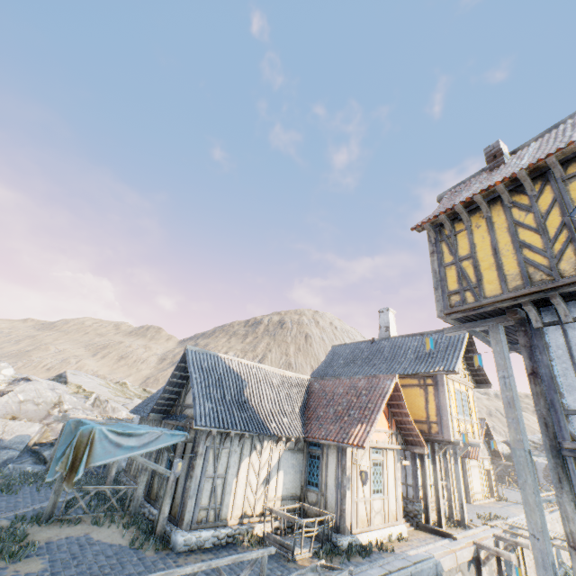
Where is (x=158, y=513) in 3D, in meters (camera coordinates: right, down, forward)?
(-4.25, 7.42, 9.48)

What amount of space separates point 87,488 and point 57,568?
12.1ft

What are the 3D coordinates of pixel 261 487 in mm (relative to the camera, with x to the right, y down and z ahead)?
(-1034, 7765, 11219)

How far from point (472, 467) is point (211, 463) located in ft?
73.8

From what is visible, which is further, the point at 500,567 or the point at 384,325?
the point at 384,325

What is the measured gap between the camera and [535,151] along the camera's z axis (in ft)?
26.1

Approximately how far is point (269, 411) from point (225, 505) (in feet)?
12.0

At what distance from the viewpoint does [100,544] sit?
8.56 metres

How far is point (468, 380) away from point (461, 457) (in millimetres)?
9723

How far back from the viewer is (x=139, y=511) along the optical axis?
10.5 meters

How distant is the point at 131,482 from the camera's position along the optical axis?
14258 mm

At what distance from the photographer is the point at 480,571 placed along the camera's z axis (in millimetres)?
11953

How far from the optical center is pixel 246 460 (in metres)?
11.1

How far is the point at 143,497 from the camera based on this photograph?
1196 cm

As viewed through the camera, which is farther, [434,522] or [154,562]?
[434,522]

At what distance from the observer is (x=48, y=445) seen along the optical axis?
17.1 meters

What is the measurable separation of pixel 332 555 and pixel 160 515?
5.85 meters

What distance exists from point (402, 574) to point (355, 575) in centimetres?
192

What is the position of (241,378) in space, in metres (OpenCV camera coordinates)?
(-2.16, 4.21, 13.41)

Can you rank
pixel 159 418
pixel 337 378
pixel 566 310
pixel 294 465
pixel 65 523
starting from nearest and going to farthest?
pixel 566 310
pixel 65 523
pixel 294 465
pixel 159 418
pixel 337 378

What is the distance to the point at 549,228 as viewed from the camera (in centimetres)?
643

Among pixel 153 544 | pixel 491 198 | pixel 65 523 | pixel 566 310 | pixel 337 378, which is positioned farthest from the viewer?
pixel 337 378

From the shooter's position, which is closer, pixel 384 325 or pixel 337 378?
pixel 337 378
